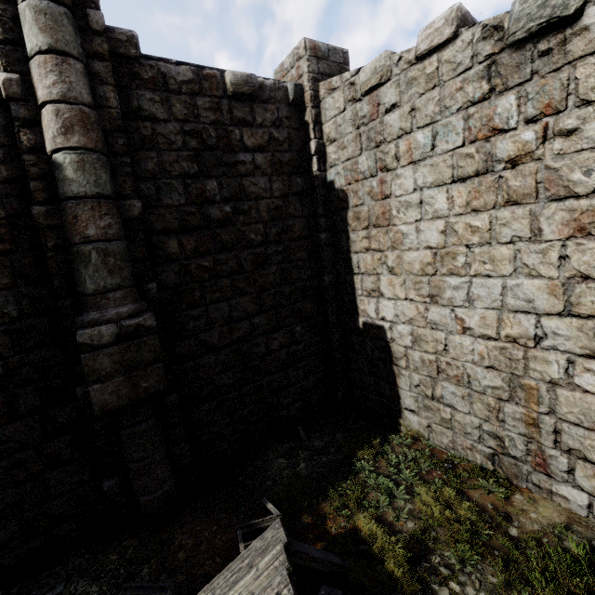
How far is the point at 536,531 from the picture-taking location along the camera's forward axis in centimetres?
377

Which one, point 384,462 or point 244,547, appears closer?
point 244,547

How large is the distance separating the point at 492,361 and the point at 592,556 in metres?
2.28

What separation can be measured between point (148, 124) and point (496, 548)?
26.3 feet

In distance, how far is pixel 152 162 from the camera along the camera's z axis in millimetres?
5105

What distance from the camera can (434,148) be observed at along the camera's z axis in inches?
182

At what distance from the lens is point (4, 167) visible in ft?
13.5

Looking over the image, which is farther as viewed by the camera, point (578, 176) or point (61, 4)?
point (61, 4)

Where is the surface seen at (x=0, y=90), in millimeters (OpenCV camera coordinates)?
(-4037, -2811, 4043)

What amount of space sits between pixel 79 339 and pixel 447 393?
5889mm

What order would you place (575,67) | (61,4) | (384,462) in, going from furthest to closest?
(384,462) → (61,4) → (575,67)

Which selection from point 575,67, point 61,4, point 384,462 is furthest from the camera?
point 384,462

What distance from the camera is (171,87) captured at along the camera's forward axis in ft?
17.0

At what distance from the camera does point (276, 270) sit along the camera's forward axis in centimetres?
658

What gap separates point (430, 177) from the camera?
476 centimetres

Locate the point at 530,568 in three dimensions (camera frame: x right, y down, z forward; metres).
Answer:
(2.67, 3.11, 3.41)

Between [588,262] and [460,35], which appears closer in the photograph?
[588,262]

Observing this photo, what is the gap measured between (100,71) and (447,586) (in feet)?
26.9

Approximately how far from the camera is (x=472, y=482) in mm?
4793

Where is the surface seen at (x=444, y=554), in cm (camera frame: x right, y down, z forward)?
(187, 327, 379)

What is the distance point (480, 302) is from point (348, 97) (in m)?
4.59

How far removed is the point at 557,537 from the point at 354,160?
21.6 feet

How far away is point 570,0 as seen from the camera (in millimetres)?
3100
